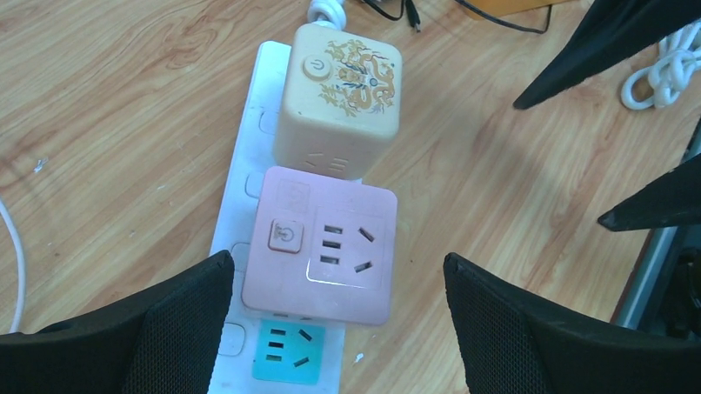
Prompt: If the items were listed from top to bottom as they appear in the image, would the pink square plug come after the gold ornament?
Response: Yes.

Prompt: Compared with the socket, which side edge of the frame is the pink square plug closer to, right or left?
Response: Right.

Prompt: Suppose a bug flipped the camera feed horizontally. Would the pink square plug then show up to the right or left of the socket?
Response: Left.

